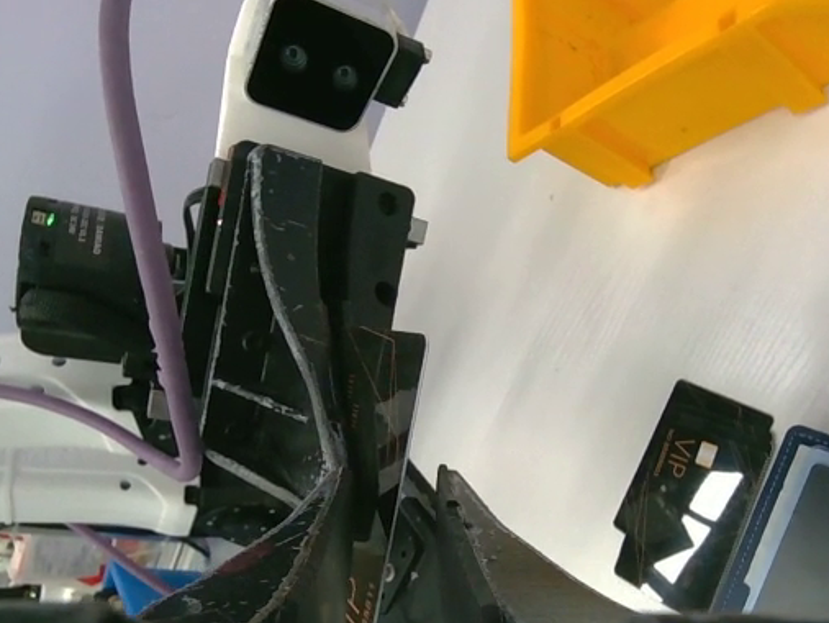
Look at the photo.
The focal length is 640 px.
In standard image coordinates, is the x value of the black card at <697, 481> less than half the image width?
no
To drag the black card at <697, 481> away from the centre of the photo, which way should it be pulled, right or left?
right
